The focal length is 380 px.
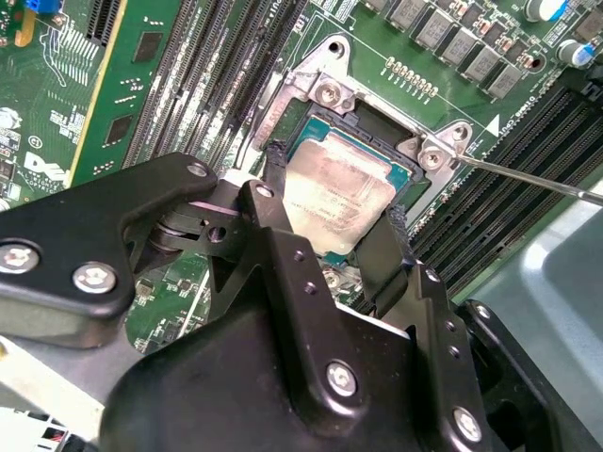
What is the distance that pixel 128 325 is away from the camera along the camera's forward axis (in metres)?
0.200

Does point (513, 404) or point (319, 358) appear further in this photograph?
point (513, 404)

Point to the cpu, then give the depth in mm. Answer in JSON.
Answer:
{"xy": [350, 182], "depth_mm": 141}

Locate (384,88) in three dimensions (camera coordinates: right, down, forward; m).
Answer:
(0.030, -0.048, 0.132)

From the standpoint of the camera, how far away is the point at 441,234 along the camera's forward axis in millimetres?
163

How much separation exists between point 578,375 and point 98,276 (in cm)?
15.2

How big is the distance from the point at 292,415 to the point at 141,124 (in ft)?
0.378

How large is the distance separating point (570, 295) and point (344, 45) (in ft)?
0.418

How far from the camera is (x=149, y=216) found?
84 mm

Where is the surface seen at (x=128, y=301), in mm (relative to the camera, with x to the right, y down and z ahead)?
(-29, 13, 62)

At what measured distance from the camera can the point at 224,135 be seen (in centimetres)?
14.0

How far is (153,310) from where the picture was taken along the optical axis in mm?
193

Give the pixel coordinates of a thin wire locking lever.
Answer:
[528,180]

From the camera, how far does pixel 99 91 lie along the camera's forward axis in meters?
0.102

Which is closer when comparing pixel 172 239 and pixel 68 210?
pixel 68 210

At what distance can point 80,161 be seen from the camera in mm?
115

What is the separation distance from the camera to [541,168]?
0.477ft

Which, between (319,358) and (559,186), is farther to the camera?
(559,186)

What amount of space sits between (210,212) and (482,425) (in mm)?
78
